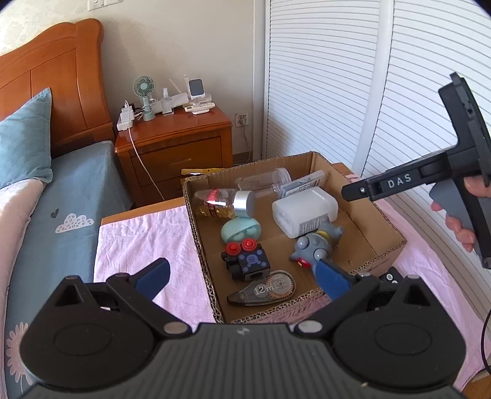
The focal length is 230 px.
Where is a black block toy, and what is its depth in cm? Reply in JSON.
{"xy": [246, 259], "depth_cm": 27.7}
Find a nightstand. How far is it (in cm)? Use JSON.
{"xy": [181, 140], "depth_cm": 84.6}
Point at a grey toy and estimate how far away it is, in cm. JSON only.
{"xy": [312, 247], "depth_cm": 27.7}
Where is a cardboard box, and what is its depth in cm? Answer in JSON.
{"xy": [370, 244], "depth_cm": 31.2}
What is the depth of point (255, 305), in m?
0.263
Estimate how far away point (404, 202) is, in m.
0.545
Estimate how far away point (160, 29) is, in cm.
81.9
